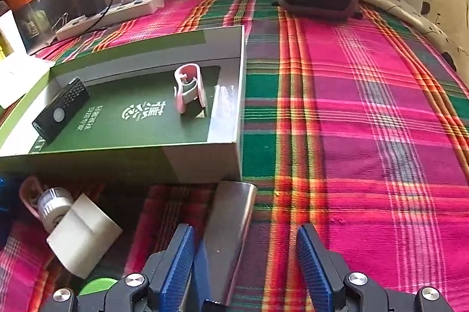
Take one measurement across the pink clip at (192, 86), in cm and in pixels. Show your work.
Actual size ≈ 2.3 cm
Edge pixels: (174, 91), (203, 84)
Apparent size = √((203 - 174)² + (91 - 84)²) = 30 px
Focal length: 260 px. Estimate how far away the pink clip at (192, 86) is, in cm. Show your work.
Depth = focal length · actual size / apparent size = 260 · 2.3 / 30 = 19.9 cm
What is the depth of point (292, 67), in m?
0.22
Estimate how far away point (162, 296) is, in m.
0.07
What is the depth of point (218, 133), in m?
0.17
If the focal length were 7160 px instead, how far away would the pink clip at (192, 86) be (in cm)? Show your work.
Depth = focal length · actual size / apparent size = 7160 · 2.3 / 30 = 548.9 cm
